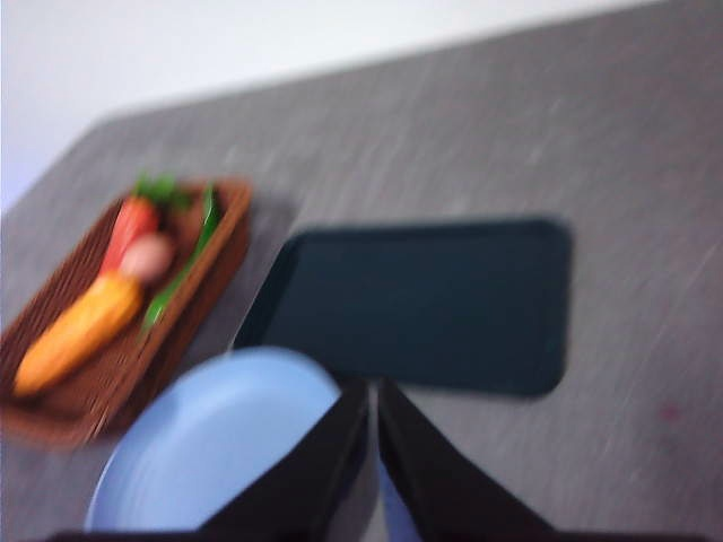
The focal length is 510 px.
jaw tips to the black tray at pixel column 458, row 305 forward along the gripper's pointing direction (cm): 24.8
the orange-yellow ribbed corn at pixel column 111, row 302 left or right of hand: left
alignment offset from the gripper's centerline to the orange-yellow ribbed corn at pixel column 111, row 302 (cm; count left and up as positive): (+23.9, -12.7)
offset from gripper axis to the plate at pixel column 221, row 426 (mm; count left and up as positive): (+116, -185)
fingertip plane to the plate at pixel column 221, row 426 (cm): 22.2
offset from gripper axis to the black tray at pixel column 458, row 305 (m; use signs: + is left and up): (-0.066, -0.094)
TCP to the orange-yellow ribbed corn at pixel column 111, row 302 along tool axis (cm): 32.6
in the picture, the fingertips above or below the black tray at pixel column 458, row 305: below
